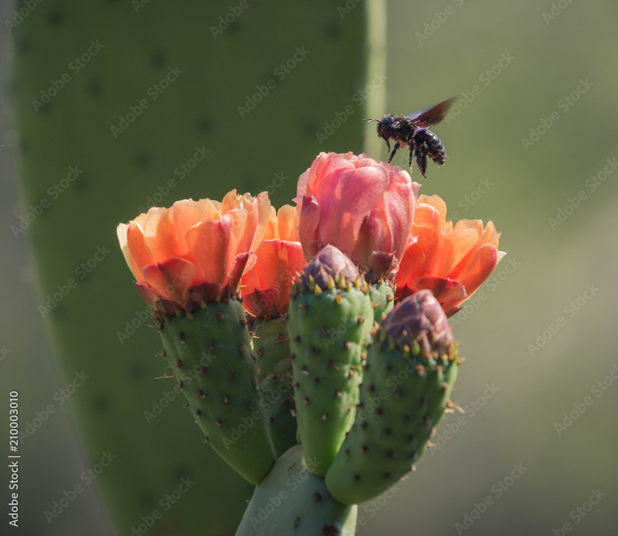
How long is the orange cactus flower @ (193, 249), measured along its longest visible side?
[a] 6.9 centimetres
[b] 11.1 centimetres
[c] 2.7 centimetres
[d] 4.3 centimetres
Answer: d
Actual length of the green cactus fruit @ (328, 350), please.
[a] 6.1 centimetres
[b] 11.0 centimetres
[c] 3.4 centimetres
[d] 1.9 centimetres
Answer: a
